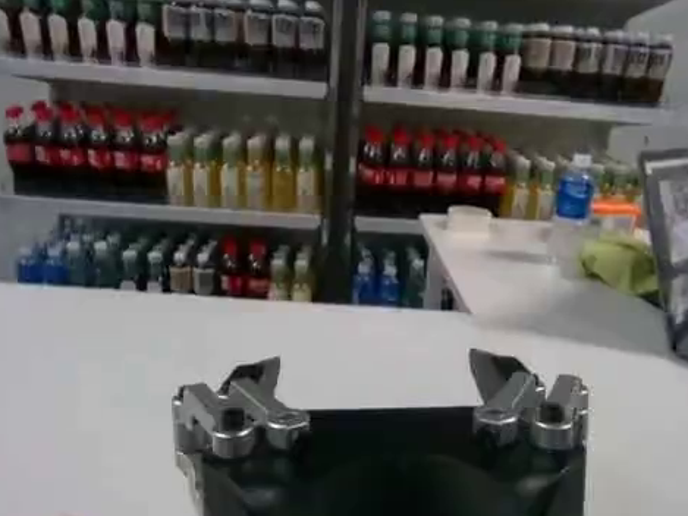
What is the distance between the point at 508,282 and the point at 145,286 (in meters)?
1.11

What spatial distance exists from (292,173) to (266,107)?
385 mm

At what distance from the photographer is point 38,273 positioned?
4.712 feet

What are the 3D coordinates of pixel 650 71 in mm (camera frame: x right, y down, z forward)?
(865, -527, 1327)

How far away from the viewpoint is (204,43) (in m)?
1.32

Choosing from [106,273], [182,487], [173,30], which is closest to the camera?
[182,487]

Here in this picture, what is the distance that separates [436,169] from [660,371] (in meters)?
0.94

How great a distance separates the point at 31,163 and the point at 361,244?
3.210 feet

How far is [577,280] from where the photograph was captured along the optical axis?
83.2 cm

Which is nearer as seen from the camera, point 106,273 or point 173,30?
point 173,30

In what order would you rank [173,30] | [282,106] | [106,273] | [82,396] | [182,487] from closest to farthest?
[182,487] < [82,396] < [173,30] < [106,273] < [282,106]

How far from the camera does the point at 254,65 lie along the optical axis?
4.417 feet

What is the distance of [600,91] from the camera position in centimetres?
136.8

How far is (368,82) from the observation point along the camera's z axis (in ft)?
4.39

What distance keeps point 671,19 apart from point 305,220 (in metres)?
1.40

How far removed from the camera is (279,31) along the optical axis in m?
1.31

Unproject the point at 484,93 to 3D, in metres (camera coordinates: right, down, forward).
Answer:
(0.398, -0.464, 1.356)

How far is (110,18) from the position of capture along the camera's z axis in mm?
1301

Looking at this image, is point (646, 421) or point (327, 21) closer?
point (646, 421)

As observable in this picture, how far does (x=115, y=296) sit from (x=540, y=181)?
1178mm

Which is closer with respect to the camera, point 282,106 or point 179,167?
point 179,167

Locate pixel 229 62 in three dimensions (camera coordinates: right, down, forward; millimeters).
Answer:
(-312, -535, 1348)

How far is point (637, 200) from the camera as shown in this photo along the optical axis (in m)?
1.40
